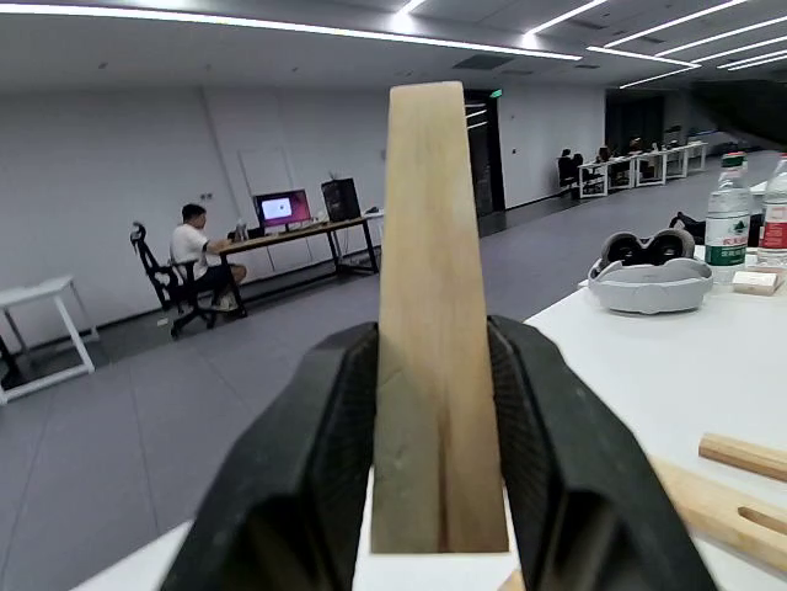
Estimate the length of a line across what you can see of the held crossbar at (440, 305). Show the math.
Real size ≈ 13.6 cm
Edge pixels: (440, 83), (440, 553)
Size in the image = 553 − 83 = 470 px
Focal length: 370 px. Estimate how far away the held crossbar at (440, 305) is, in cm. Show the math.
Depth = focal length × real size ÷ size in the image = 370 × 13.6 ÷ 470 = 10.7 cm
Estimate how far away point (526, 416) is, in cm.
6.3
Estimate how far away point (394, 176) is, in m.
0.113
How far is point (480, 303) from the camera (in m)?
0.095
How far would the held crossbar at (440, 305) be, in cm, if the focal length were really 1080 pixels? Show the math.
Depth = focal length × real size ÷ size in the image = 1080 × 13.6 ÷ 470 = 31.3 cm
